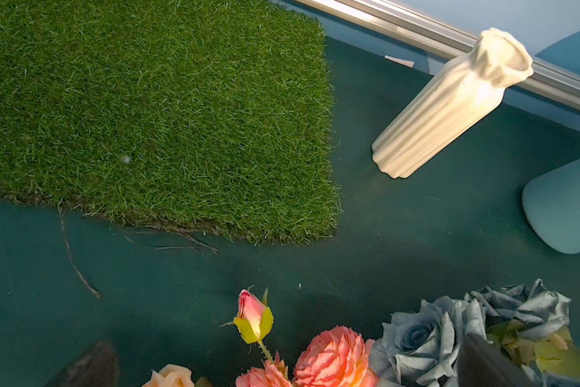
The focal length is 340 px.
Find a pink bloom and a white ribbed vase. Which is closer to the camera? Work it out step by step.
Pink bloom: pixel (335, 380), depth ≈ 24.4 cm
White ribbed vase: pixel (461, 93), depth ≈ 29.0 cm
Comparison: 24.4 < 29.0
Closer to the camera: pink bloom
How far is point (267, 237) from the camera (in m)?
0.330
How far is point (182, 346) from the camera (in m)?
0.276
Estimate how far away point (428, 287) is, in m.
0.359
